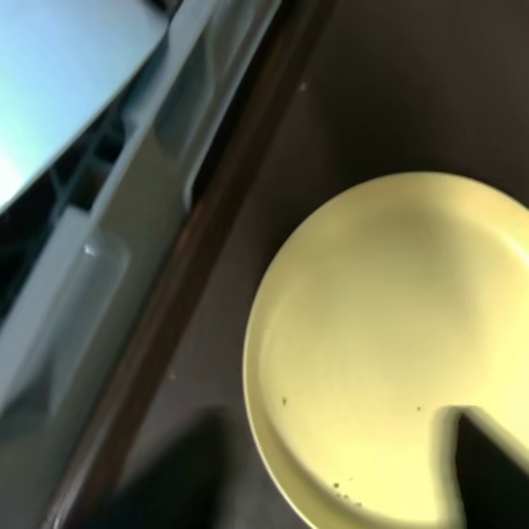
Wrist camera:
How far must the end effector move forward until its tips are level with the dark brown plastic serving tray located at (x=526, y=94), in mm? 230
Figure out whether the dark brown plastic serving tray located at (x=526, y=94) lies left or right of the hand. right
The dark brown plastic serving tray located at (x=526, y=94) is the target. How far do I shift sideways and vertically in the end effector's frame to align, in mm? right by 116, up by 39
